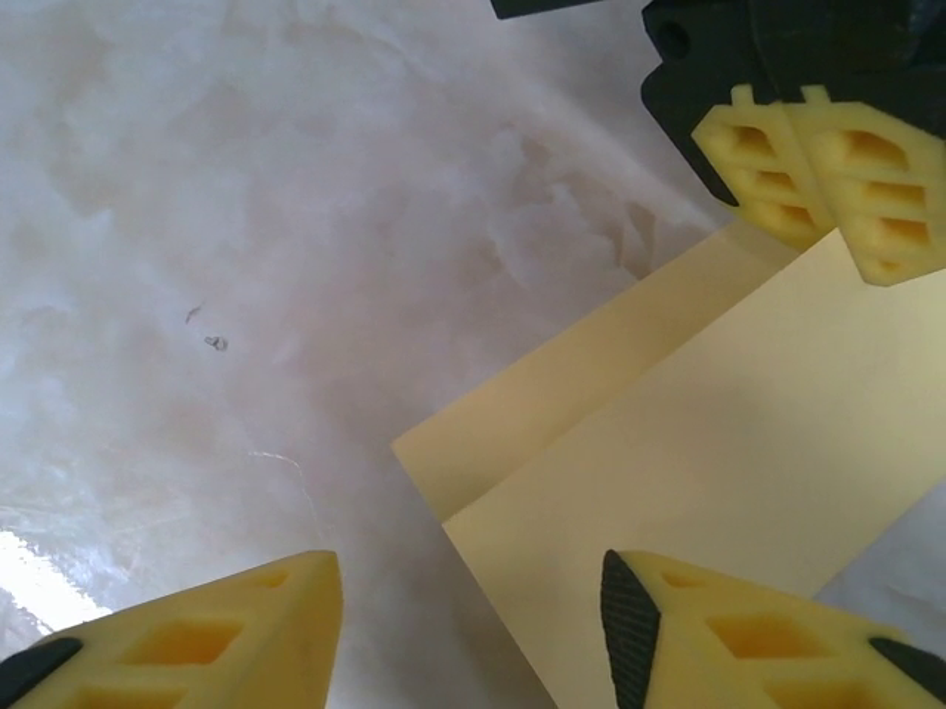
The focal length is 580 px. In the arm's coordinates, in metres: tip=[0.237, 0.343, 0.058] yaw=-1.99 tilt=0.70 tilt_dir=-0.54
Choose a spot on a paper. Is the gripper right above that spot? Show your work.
Paper: pixel (488, 435)
Going straight down, the gripper lands at: (453, 555)
Error right in the image ≈ 0.009 m
Error up in the image ≈ 0.029 m
Image right, in the arm's axes = (cos(yaw), sin(yaw)) = (cos(-1.99), sin(-1.99)) = (-0.407, -0.913)
Image up, in the arm's axes = (-sin(yaw), cos(yaw)) = (0.913, -0.407)
Move = error right × image right + error up × image up = 0.009 × (-0.407, -0.913) + 0.029 × (0.913, -0.407) = (0.023, -0.020) m
Goal = tip + move = (0.237, 0.343) + (0.023, -0.020) = (0.260, 0.323) m
Length of the move = √(0.023² + (-0.020)²) = 0.030 m
Lined up (within 0.02 m)? 0.030 ≥ 0.02, so no
